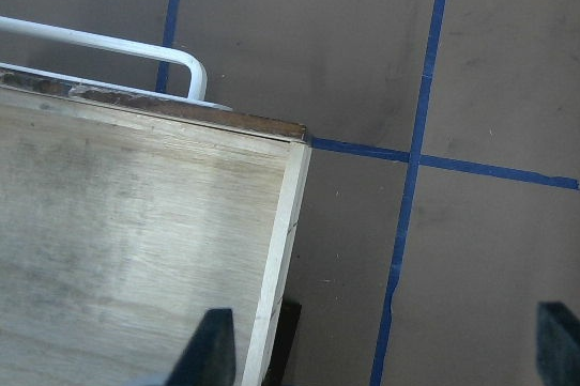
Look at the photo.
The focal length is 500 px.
how far to the handle from the fingertips
(in cm) A rough figure will do.
around 31 centimeters

